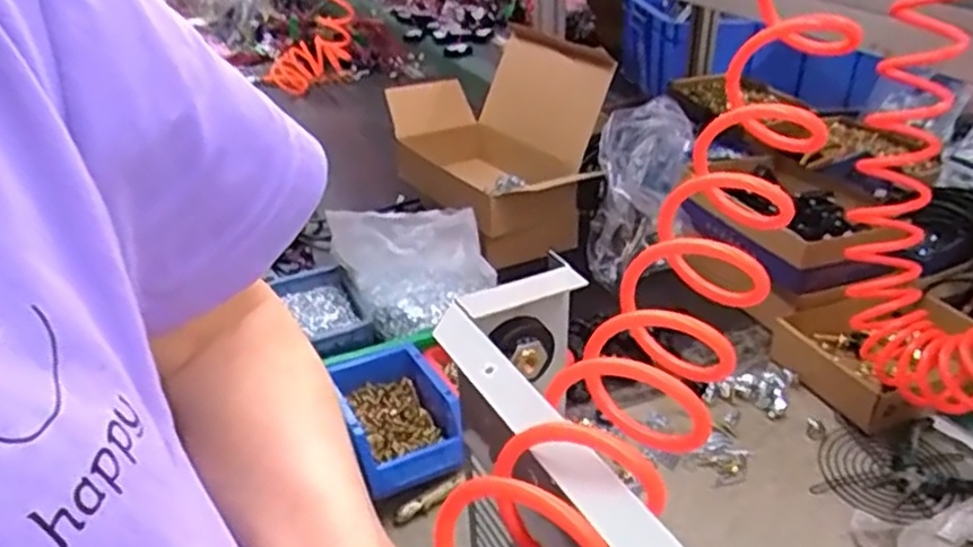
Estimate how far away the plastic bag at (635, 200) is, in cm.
104.1
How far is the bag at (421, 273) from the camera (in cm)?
82.9
